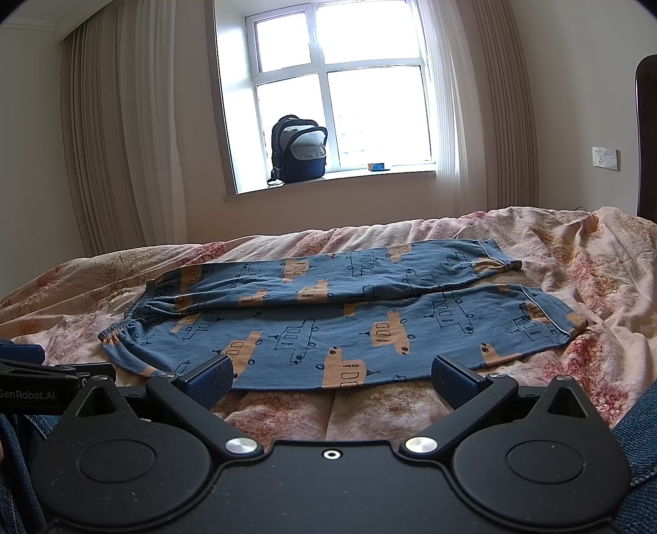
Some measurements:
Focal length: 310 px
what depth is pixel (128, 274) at approx. 2.0 feet
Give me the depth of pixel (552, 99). approx. 3.5 feet
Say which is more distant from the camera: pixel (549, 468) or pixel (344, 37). pixel (344, 37)
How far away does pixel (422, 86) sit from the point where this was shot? approx. 6.6 feet
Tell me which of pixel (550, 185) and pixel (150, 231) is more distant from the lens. pixel (150, 231)
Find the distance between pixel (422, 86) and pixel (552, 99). approx. 4.0 feet
